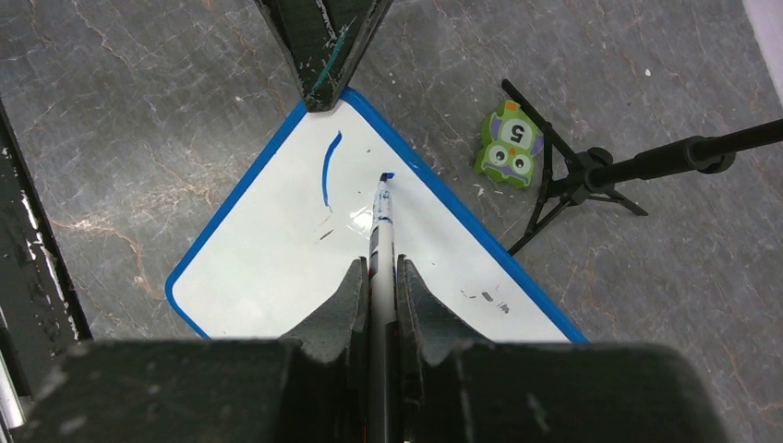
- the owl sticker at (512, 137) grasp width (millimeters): 52
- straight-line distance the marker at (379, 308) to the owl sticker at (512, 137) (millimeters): 289
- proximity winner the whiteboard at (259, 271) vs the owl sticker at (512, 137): whiteboard
